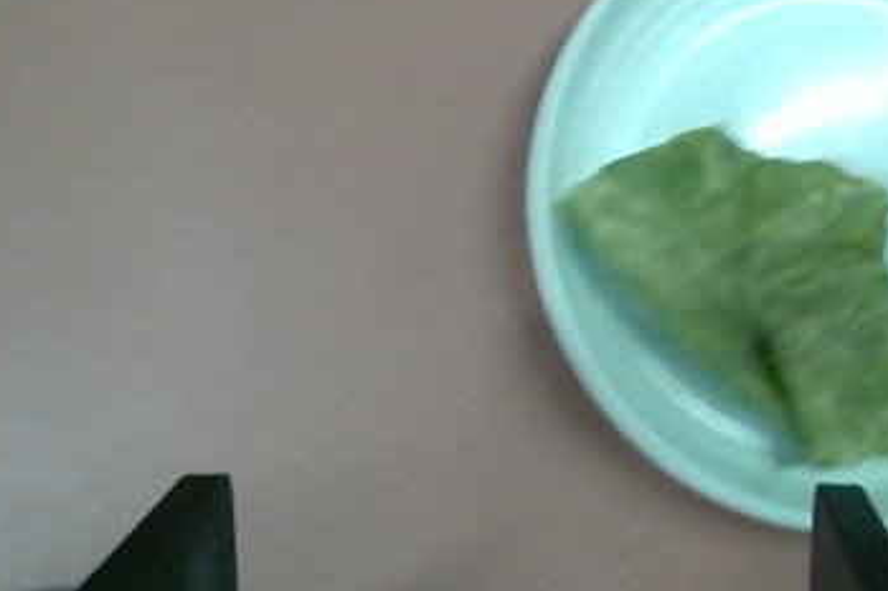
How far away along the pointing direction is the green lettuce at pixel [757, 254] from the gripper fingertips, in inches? 5.2 in.
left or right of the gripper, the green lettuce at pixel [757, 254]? Right.
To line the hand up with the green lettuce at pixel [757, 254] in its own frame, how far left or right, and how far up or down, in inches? Right 2.4 in and up 0.9 in.
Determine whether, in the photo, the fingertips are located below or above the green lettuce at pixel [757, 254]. Below.
